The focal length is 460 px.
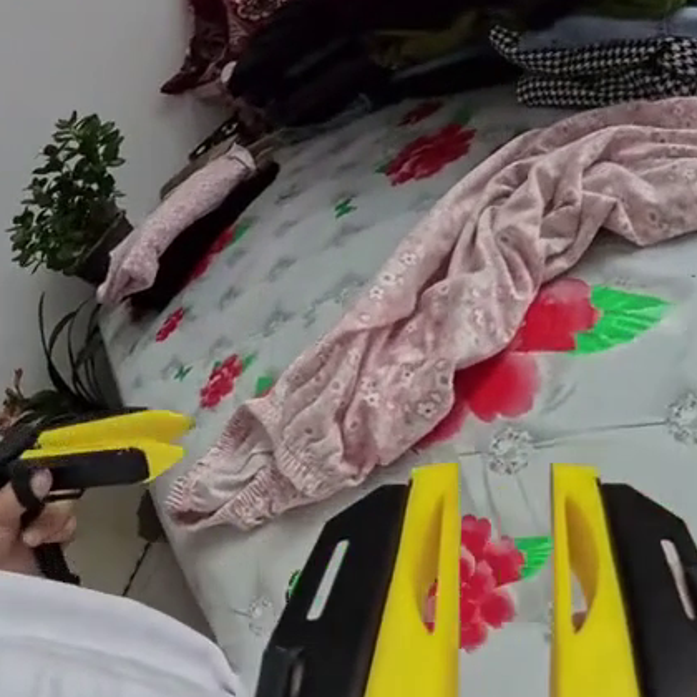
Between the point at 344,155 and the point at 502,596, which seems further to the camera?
the point at 344,155

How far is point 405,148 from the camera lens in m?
0.663

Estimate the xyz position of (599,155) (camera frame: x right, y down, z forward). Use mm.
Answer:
(193, -173, 343)

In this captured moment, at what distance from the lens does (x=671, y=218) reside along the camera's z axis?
28.3 centimetres

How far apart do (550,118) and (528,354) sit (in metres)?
0.353

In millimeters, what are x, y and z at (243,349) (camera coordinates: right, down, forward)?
(-131, -2, 592)

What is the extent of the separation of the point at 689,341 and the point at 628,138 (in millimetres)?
207

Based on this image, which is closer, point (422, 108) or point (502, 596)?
point (502, 596)

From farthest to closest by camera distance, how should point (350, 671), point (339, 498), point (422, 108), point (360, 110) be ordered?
point (360, 110) → point (422, 108) → point (339, 498) → point (350, 671)

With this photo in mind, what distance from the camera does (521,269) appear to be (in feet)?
1.062

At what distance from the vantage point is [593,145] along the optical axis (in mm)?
336

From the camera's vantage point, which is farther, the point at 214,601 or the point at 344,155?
the point at 344,155

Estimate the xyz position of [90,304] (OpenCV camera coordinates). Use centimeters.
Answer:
(-85.1, -18.2, 149.0)

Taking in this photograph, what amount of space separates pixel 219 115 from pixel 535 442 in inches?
64.29

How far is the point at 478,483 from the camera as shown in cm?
26.3

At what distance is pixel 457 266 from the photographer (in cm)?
35.8

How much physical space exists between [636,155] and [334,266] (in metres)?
0.343

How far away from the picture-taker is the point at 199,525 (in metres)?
0.387

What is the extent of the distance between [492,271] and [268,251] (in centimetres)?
47.1

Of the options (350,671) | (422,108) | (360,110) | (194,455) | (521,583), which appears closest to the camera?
(350,671)

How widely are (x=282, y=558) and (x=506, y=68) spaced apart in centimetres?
66.0

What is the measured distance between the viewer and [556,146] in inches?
16.01

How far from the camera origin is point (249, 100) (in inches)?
38.71
